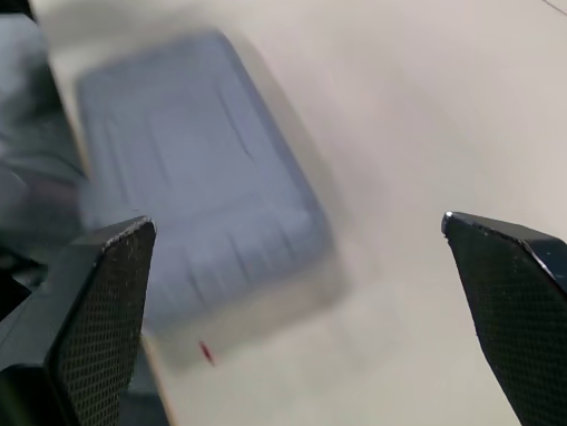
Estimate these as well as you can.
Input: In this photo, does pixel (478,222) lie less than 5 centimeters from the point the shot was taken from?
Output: No.
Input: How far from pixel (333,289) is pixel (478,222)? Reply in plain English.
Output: The Euclidean distance from pixel (478,222) to pixel (333,289) measures 16.6 centimeters.
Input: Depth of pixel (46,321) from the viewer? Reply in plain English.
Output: Pixel (46,321) appears at a camera distance of 6.0 centimeters.
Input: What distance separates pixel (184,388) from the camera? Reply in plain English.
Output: Pixel (184,388) appears at a camera distance of 23.8 centimeters.
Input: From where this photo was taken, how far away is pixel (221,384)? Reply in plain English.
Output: Pixel (221,384) is at a depth of 23.7 centimeters.
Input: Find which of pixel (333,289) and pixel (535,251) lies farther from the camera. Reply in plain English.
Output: Of pixel (333,289) and pixel (535,251), the camera is farther from pixel (333,289).
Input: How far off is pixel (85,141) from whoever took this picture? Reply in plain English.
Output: Relative to the camera, pixel (85,141) sits at a depth of 28.2 centimeters.
